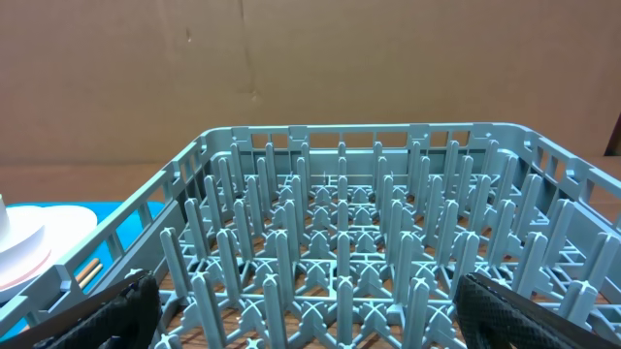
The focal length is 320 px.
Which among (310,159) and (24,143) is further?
(24,143)

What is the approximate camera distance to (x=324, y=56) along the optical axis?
545 mm

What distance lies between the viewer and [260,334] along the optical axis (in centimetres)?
27.3

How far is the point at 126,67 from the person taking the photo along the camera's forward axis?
577 millimetres

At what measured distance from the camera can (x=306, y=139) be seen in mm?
505

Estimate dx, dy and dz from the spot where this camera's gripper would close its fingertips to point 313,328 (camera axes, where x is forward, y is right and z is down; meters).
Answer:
(0.172, 0.005, 0.097)

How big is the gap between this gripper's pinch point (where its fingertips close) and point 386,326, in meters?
0.204

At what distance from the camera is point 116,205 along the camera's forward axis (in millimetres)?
491

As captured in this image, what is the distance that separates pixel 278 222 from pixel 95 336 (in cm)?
35.7

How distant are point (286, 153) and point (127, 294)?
0.438m

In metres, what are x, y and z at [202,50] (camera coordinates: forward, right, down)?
(0.553, -0.186, -0.216)

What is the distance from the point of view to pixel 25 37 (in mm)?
569

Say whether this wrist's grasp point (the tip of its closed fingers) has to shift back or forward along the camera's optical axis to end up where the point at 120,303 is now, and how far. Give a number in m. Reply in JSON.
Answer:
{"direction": "back", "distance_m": 0.019}

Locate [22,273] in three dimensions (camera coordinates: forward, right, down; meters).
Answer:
(0.324, -0.296, 0.105)

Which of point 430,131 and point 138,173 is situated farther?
point 138,173

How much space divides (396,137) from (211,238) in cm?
38.4

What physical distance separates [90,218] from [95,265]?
0.082 metres

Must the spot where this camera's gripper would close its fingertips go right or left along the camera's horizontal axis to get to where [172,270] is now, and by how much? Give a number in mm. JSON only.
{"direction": "left", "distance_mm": 127}

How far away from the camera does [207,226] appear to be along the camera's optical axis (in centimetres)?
40.8

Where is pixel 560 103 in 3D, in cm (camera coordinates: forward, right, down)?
(55.1, 44.9, -12.4)

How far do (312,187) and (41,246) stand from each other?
0.347 m

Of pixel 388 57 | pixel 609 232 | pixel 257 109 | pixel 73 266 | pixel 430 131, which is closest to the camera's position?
pixel 73 266

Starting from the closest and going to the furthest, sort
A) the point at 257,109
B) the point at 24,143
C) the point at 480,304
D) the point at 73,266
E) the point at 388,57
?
1. the point at 480,304
2. the point at 73,266
3. the point at 388,57
4. the point at 257,109
5. the point at 24,143

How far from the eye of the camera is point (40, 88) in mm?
610

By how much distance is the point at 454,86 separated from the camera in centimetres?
55.1

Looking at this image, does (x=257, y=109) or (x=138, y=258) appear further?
(x=257, y=109)

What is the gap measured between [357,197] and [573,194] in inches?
9.98
